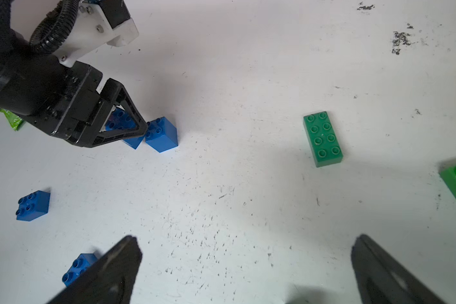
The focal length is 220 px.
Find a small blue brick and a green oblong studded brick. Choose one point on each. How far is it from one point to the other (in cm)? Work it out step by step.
Small blue brick: at (33, 204), depth: about 32.6 cm
Green oblong studded brick: at (328, 154), depth: about 26.8 cm
Difference in the image plane: about 42.8 cm
Depth difference = 32.6 - 26.8 = 5.8 cm
Distance = sqrt(difference in the image plane^2 + depth difference^2) = sqrt(42.8^2 + 5.8^2) = 43.2 cm
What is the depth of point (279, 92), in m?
0.35
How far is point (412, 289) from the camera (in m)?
0.07
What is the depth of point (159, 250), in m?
0.28
